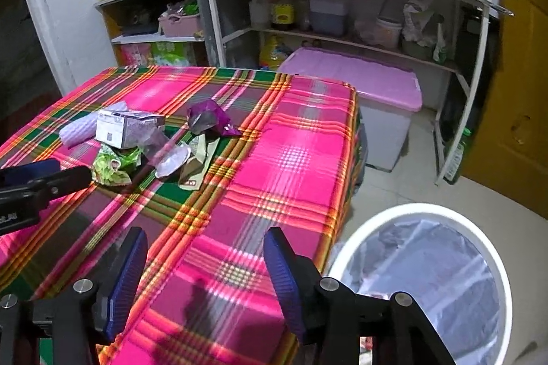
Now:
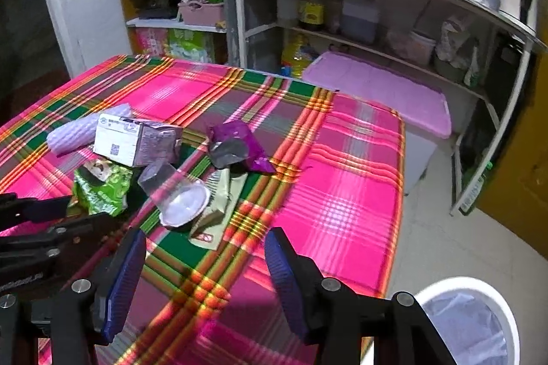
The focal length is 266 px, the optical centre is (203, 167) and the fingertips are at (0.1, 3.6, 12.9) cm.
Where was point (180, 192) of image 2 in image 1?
[169, 156]
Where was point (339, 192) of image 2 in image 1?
[294, 143]
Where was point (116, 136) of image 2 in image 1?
[110, 126]
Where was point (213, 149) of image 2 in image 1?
[193, 125]
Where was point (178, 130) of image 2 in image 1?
[161, 118]
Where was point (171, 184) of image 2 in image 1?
[162, 153]
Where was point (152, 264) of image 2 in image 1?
[151, 205]
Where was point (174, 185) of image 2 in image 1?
[164, 154]
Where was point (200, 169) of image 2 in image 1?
[184, 140]
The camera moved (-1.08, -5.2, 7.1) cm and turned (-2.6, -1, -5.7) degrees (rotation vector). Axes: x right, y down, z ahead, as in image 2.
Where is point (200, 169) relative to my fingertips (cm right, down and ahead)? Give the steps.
In image 1: (184, 140)
Lens distortion: small
With the camera's turn undone = (184, 140) rotated by (2.6, 1, 5.7) degrees = (192, 126)
Parallax in y = 126 - 169 = -43 px
Pixels from centre = 126 - 167 = -41 px
Depth = (focal length * move down - pixels from centre * move ahead) / parallax = (266 * (-5.2) - (-41) * 7.1) / (-43) = (-1383.2 - (-291.1)) / (-43) = -1092.1 / (-43) = 25.4 cm
Right of the camera = (x - centre x) * depth / focal length = (200 - 203) * 25.4 / 266 = -0.3 cm
Down from the camera = (y - centre y) * depth / focal length = (169 - 167) * 25.4 / 266 = 0.2 cm
Offset = (right, down, depth) - fingertips = (-0.3, 0.2, 25.4) - (0.1, 3.6, 12.9) = (-0.4, -3.4, 12.5) cm
Between the fingers? no
